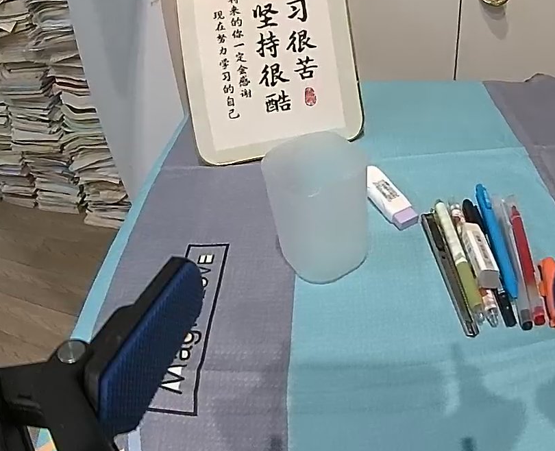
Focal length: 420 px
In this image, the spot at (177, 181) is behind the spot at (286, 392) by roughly 0.184 m.
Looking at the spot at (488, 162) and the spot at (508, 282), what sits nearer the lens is the spot at (508, 282).
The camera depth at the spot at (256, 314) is 0.322 m.
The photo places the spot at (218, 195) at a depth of 0.430 m.
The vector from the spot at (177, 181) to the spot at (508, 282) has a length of 0.344 m.
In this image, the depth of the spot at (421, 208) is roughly 0.374 m.
